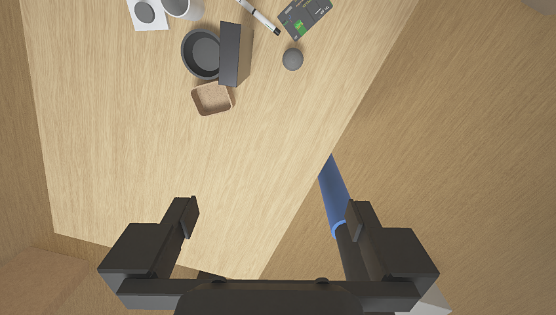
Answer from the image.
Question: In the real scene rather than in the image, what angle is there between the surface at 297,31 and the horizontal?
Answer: 0 deg.

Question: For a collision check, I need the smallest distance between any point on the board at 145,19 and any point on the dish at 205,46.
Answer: 1.4 in.

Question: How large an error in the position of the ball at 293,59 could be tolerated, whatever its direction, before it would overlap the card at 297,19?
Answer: 0.6 in.

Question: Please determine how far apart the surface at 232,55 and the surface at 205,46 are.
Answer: 6.3 in.

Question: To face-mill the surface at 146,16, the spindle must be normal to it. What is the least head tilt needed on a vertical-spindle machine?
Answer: 0 deg.

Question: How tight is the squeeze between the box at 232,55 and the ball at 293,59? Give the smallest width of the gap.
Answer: 2.3 in.

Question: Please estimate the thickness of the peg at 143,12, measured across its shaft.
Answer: 1.2 in.

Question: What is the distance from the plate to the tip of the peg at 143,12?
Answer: 0.3 in.

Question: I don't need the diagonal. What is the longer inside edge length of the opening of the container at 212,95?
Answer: 2.7 in.

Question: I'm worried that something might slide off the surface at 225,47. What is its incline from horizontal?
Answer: 0 deg.

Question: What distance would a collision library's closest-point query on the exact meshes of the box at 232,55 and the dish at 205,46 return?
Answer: 0.6 in.

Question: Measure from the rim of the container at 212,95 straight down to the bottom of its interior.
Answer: 1.2 in.

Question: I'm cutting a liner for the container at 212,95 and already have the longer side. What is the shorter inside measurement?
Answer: 2.2 in.

